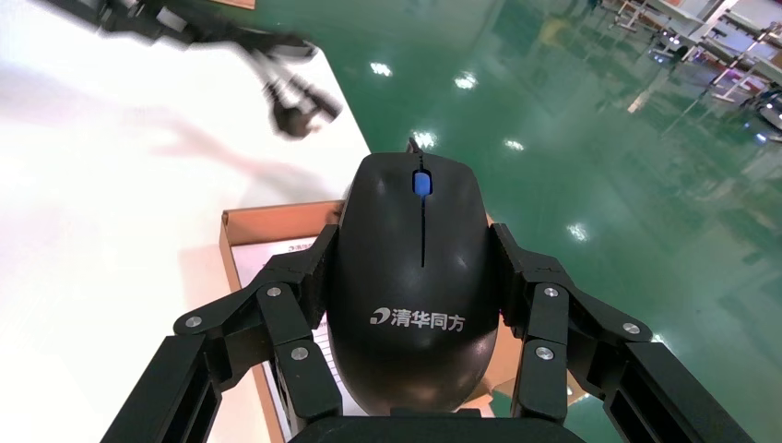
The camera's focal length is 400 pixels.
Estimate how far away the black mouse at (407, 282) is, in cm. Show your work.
True size ≈ 5.5 cm
Opposite edges: (331, 286), (493, 278)
Size in pixels = √((493 - 331)² + (286 - 278)²) = 162 px
Distance = focal length × true size / size in pixels = 400 × 5.5 / 162 = 13.6 cm
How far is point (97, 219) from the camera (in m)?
0.370
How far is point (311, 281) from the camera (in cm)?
12.3
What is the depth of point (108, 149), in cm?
42.8
